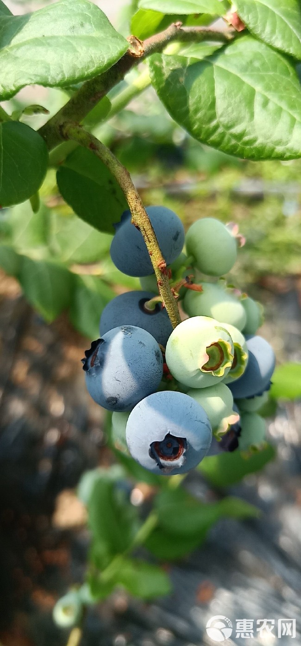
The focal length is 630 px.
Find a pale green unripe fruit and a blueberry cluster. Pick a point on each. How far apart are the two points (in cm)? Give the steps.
Pale green unripe fruit: at (199, 353), depth ≈ 11.6 cm
Blueberry cluster: at (185, 356), depth ≈ 11.8 cm
Offset across the image ≈ 0.3 cm
Depth offset = 11.8 - 11.6 = 0.2 cm
Total distance = √(offset across the image² + depth offset²) = √(0.3² + 0.2²) = 0.4 cm
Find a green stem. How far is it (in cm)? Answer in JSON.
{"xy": [134, 210], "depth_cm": 11.6}
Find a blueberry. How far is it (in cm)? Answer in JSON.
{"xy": [168, 433], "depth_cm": 11.6}
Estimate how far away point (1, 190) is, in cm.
13.0
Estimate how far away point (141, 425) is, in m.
0.116
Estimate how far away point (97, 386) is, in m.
0.122
